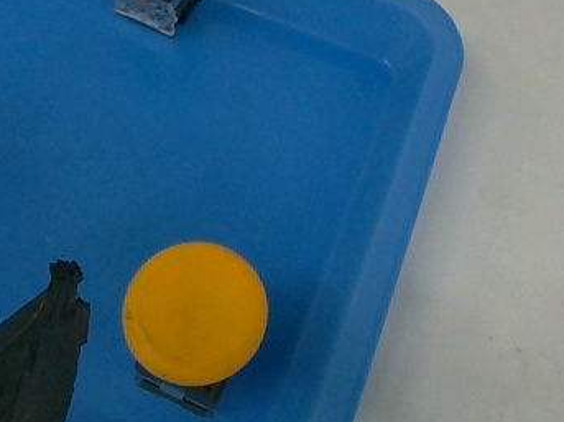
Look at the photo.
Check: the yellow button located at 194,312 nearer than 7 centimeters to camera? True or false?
False
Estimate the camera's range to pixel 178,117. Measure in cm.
The camera is 29 centimeters from pixel 178,117.
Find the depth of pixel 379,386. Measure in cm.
About 25 centimeters.
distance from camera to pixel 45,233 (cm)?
Roughly 26 centimeters.
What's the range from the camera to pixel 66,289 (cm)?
Around 10 centimeters.
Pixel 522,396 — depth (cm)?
Pixel 522,396 sits about 25 centimeters away.
